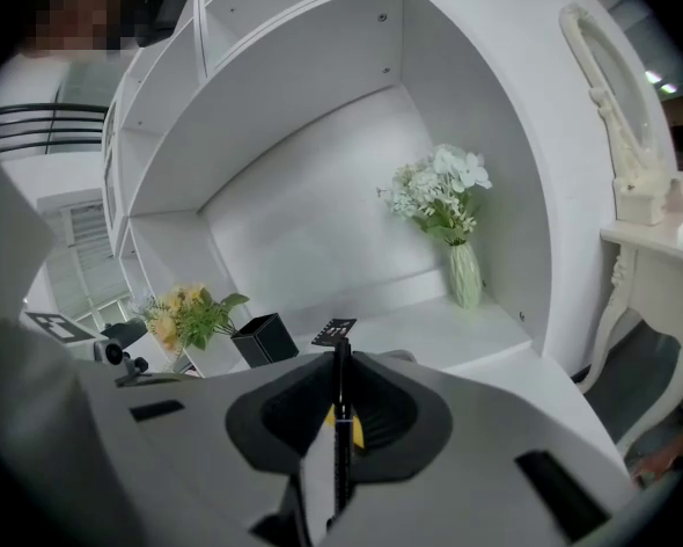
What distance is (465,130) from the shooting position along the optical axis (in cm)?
16.5

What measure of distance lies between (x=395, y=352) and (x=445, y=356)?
0.352ft

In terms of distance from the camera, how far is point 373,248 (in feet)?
1.325

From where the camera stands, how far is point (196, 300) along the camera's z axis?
0.222m

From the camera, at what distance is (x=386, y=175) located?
0.343 meters

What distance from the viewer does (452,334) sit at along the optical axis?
0.256m

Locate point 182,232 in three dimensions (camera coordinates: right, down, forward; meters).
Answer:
(-0.489, -0.122, 0.419)

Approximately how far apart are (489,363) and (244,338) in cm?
43.0

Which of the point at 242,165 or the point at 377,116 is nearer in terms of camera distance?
the point at 377,116

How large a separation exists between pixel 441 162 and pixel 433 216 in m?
0.071

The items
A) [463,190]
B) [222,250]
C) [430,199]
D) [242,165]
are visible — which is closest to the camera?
[463,190]

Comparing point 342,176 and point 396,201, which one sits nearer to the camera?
point 396,201

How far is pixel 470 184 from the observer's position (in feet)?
0.504

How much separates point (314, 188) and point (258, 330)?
13.59 inches

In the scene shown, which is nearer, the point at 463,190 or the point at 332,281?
the point at 463,190

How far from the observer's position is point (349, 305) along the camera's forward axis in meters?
0.445

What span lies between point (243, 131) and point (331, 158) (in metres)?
0.201

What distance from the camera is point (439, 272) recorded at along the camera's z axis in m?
0.360

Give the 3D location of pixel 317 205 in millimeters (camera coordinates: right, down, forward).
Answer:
(-58, -164, 403)

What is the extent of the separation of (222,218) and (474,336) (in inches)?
27.71

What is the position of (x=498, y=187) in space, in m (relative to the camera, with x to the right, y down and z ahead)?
(0.198, -0.107, 0.160)

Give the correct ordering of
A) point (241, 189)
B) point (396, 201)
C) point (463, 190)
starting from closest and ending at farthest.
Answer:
point (463, 190), point (396, 201), point (241, 189)

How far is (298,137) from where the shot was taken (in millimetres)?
355
